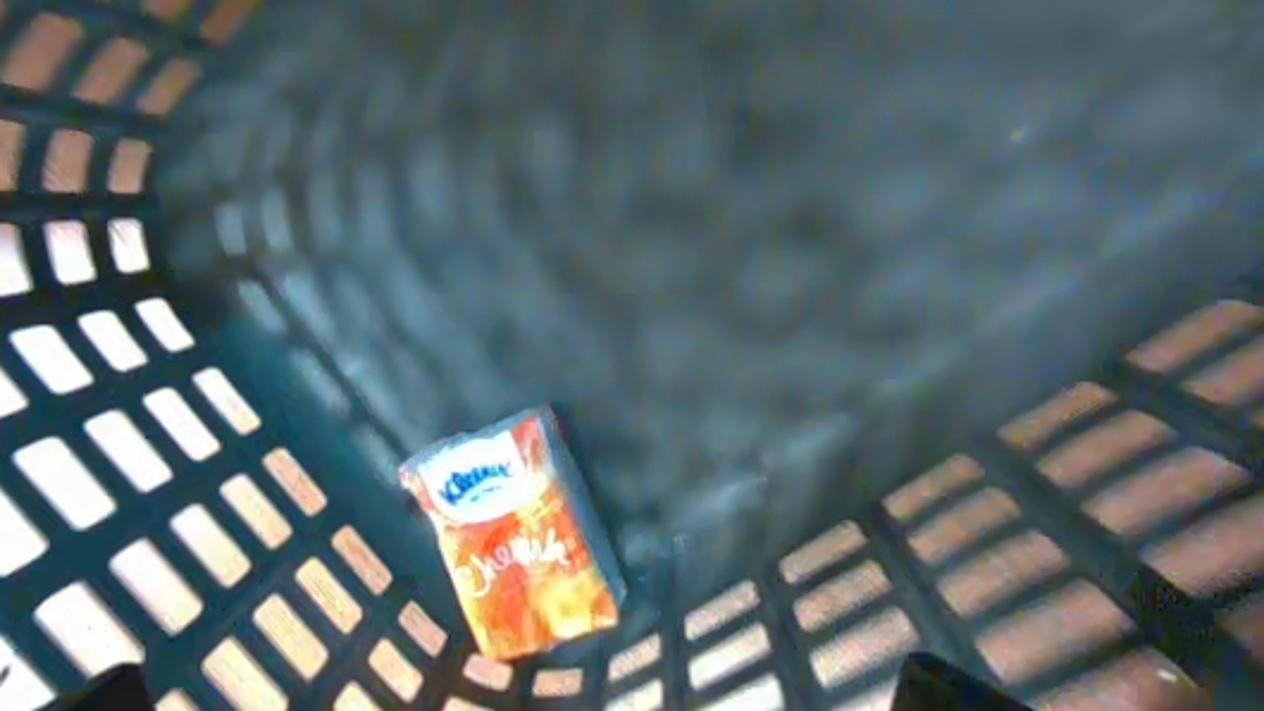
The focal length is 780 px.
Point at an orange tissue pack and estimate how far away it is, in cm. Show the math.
Location: (509, 530)
Endpoints: (470, 434), (562, 643)
Apparent size = √((562 − 470)² + (643 − 434)²) = 228 px
Physical size ≈ 7.6 cm
Depth = focal length × physical size / apparent size = 780 × 7.6 / 228 = 26.0 cm
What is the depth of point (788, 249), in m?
0.236
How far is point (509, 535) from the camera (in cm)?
25.1
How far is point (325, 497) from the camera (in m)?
0.269
